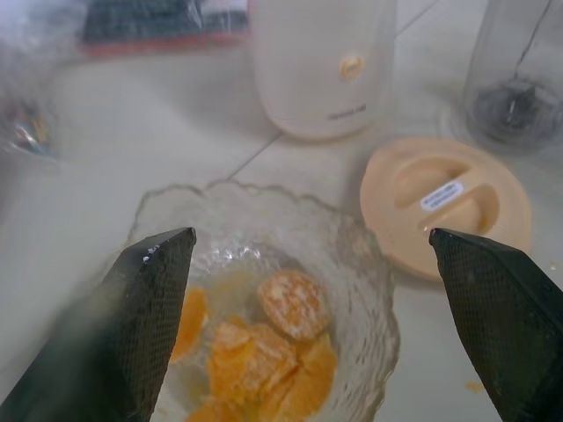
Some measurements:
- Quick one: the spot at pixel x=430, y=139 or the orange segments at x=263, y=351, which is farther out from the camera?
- The spot at pixel x=430, y=139.
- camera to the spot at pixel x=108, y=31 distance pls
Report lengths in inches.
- ~16.8 inches.
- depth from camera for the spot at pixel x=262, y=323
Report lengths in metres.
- ~0.233 metres.
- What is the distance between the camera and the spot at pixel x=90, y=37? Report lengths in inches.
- ~16.9 inches.
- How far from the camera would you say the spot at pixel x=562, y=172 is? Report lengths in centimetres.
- ~29.8 centimetres.
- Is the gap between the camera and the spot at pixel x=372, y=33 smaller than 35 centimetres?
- Yes.
